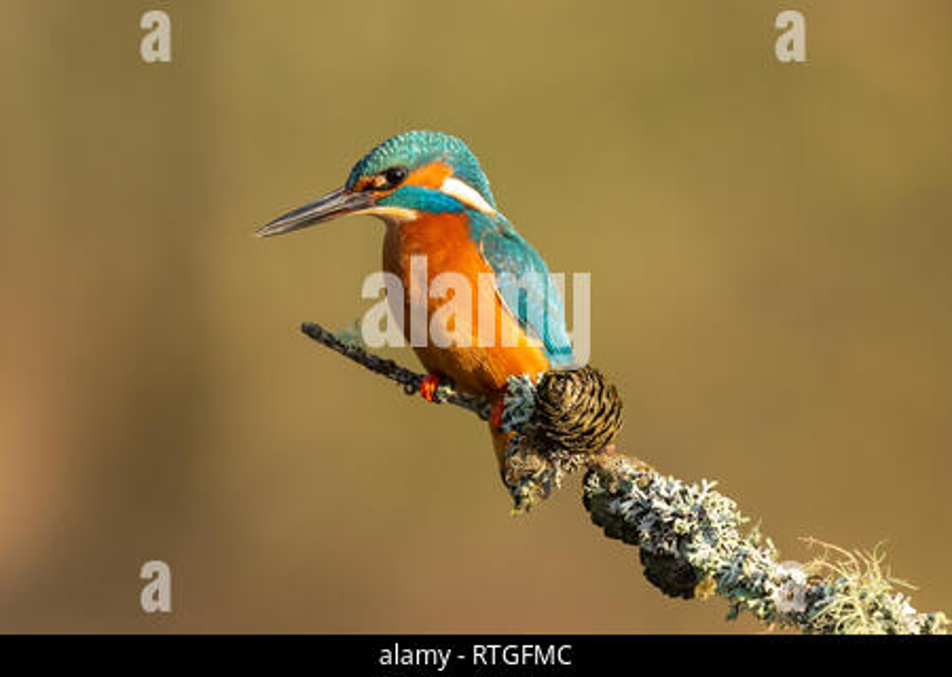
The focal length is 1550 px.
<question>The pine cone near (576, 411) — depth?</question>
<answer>43.9 cm</answer>
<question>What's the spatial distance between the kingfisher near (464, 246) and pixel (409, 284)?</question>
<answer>2.5 cm</answer>
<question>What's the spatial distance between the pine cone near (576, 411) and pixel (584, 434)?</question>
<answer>0.8 cm</answer>
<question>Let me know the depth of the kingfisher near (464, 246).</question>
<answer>56.0 cm</answer>
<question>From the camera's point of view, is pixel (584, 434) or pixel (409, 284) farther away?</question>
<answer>Pixel (409, 284)</answer>
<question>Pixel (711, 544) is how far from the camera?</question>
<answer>43.6 cm</answer>
